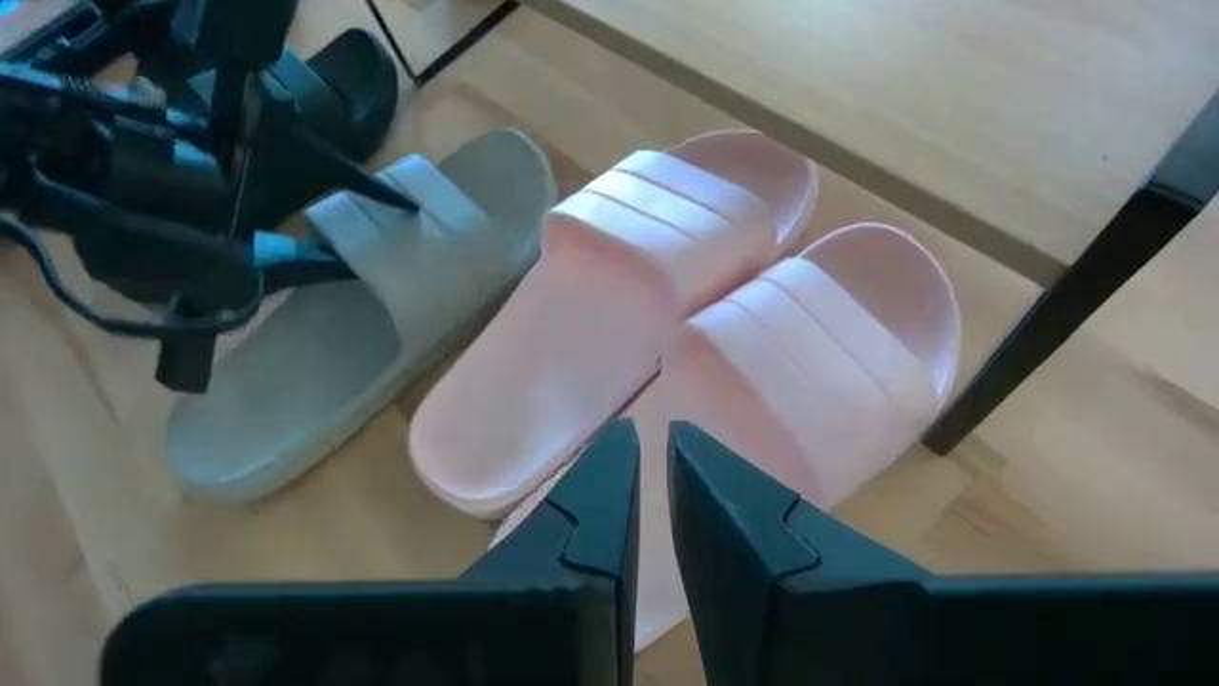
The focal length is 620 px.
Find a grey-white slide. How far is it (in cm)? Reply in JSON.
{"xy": [336, 351], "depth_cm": 33.7}
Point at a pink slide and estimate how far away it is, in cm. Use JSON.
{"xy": [688, 218], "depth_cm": 27.9}
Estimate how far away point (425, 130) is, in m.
0.423
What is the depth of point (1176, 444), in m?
0.258
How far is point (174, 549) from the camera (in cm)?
32.3
